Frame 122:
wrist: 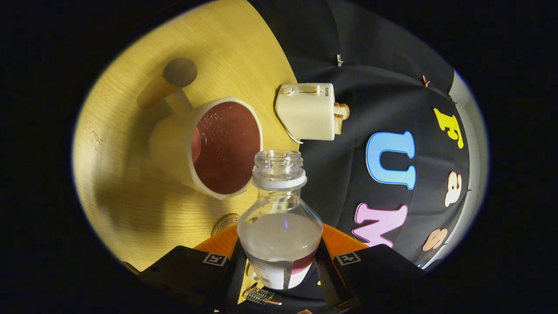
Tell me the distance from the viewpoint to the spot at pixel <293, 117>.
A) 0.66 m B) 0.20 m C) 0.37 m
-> C) 0.37 m
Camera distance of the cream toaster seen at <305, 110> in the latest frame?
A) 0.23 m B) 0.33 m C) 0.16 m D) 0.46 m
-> B) 0.33 m
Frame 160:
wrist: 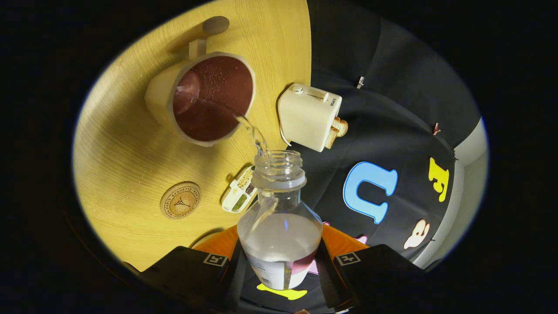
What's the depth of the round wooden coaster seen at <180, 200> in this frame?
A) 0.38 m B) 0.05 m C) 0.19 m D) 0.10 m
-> C) 0.19 m
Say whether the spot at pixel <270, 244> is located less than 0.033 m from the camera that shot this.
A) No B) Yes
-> A) No
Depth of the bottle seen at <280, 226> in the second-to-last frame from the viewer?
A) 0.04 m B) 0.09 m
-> B) 0.09 m
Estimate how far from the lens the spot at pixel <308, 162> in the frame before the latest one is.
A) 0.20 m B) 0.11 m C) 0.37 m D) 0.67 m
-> D) 0.67 m
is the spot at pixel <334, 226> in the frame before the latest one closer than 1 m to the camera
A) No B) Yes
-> B) Yes
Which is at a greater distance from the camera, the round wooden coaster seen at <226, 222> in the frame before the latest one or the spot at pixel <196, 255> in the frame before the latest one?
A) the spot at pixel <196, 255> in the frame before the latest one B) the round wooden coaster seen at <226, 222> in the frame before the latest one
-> B) the round wooden coaster seen at <226, 222> in the frame before the latest one
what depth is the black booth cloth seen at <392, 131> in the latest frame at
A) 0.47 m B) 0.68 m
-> B) 0.68 m
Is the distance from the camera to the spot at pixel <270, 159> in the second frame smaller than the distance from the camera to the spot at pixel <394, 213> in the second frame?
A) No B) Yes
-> B) Yes
